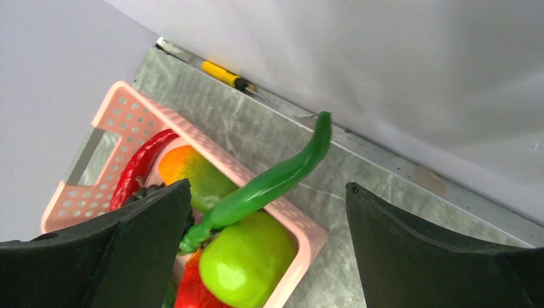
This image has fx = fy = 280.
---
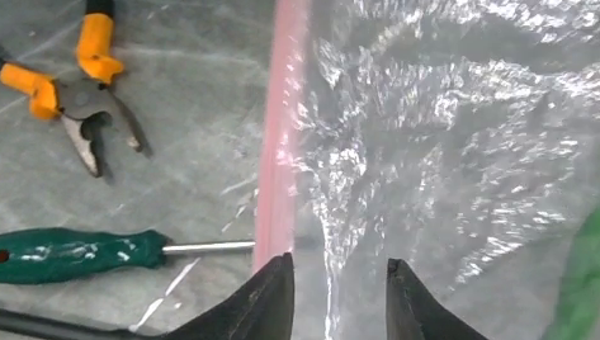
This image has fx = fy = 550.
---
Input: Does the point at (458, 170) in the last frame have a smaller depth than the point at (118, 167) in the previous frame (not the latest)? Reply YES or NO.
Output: YES.
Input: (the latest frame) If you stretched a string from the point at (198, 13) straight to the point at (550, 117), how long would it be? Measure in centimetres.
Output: About 19.1 centimeters.
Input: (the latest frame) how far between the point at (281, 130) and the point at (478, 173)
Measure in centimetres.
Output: About 9.9 centimeters.
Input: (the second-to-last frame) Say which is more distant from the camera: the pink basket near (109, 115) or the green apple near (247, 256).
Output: The pink basket.
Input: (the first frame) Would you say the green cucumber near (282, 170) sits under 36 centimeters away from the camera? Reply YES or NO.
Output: YES.
